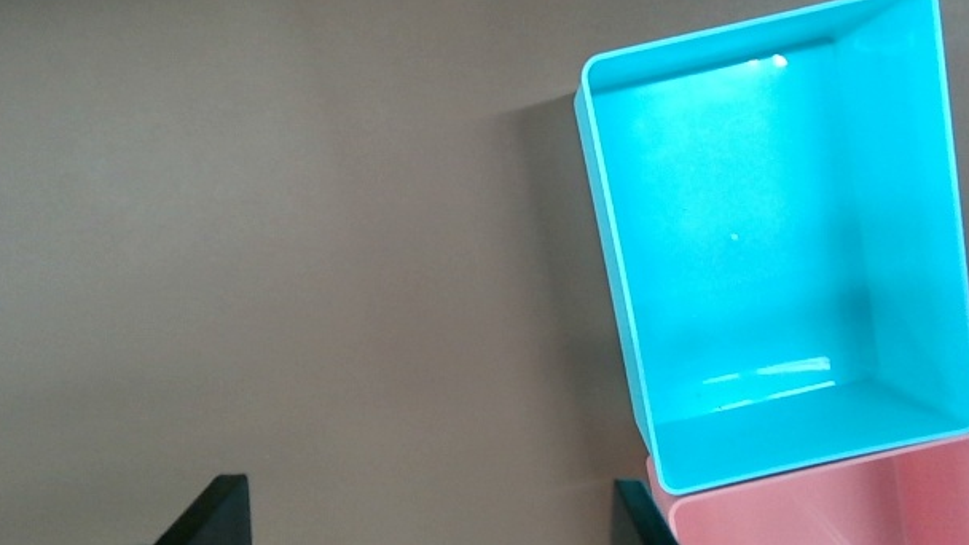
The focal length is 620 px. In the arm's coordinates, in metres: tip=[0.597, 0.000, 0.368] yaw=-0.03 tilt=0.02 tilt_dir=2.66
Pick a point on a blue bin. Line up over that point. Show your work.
Blue bin: pixel (604, 219)
Where the gripper would land: (466, 291)
Gap right in the picture ≈ 0.107 m
Gap up in the picture ≈ 0.062 m
Picture right, in the arm's axes = (cos(yaw), sin(yaw)) = (cos(-0.03), sin(-0.03)) = (1.000, -0.030)
Picture up, in the arm's axes = (-sin(yaw), cos(yaw)) = (0.030, 1.000)
Move = gap right * picture right + gap up * picture up = 0.107 * (1.000, -0.030) + 0.062 * (0.030, 1.000) = (0.109, 0.059) m
Goal = tip + move = (0.597, 0.000) + (0.109, 0.059) = (0.706, 0.059) m
Distance to move = sqrt(0.109^2 + 0.059^2) = 0.124 m
Lined up before moving (within 0.02 m)? 0.124 >= 0.02, so no
